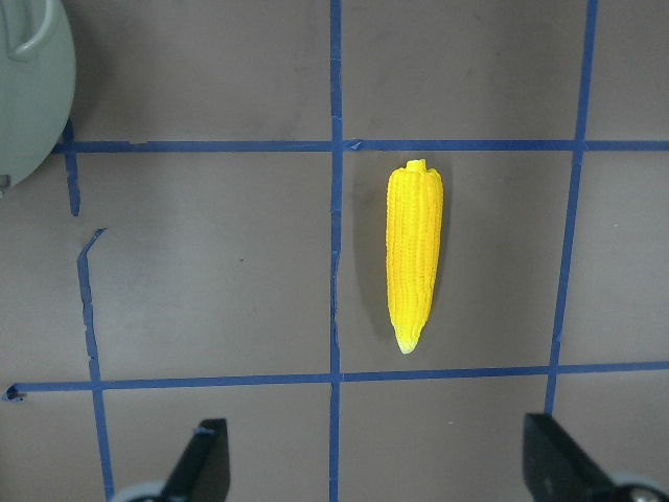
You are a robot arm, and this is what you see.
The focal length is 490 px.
Relative to the jaws, the side-to-side position of the corn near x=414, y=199 is 5.4 centimeters right.
The approach depth from the fingertips to the corn is about 27.5 centimeters.
